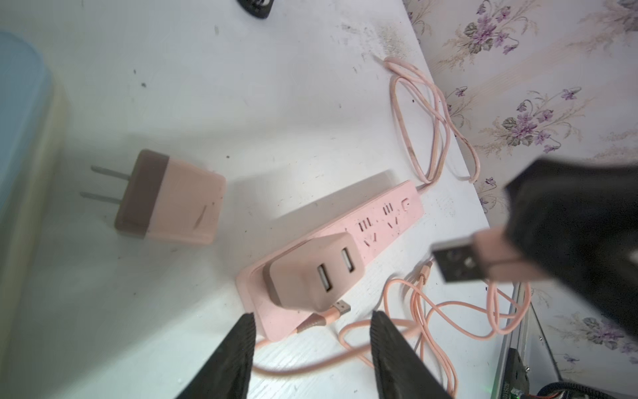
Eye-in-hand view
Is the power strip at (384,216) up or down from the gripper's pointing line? down
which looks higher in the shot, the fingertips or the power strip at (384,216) the power strip at (384,216)
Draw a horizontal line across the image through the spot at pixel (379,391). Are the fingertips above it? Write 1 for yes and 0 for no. 1
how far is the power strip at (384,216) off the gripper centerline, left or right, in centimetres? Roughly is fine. 7 to the right
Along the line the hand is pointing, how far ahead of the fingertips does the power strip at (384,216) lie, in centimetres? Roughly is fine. 13
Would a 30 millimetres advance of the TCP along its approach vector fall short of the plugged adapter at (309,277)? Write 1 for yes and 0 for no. 0
